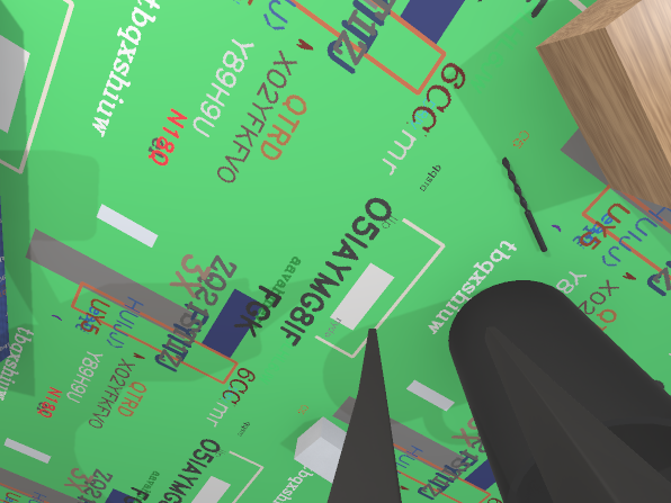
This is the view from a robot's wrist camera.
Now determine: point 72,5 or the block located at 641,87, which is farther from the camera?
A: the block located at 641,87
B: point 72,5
B
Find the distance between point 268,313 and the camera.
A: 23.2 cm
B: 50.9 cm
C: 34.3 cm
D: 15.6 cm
A
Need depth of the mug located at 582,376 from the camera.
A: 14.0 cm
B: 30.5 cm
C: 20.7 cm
A
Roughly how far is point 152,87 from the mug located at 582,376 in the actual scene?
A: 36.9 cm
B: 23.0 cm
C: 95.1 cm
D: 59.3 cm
B
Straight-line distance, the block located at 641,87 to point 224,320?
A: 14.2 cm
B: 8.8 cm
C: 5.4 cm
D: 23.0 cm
D
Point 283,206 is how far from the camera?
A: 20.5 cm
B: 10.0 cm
A
